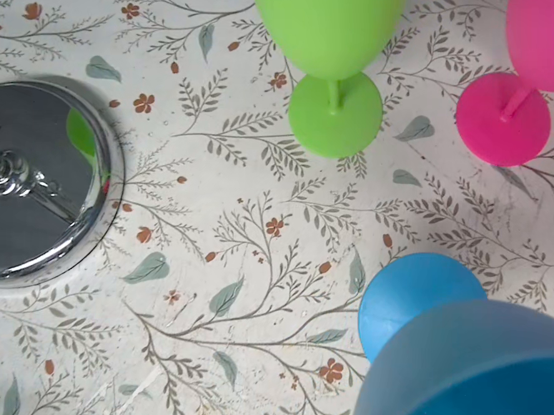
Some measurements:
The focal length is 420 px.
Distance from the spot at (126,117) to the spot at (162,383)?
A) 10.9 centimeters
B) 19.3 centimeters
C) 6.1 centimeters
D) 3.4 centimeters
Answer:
B
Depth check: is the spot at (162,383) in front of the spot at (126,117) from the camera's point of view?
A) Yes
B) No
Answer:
A
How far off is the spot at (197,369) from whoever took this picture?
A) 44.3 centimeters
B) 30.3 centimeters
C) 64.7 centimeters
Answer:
B
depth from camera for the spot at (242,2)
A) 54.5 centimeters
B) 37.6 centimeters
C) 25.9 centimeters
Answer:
B
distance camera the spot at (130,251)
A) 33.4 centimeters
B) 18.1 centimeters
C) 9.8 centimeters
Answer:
A
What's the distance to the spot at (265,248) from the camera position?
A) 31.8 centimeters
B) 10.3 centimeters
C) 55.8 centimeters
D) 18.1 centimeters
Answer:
A
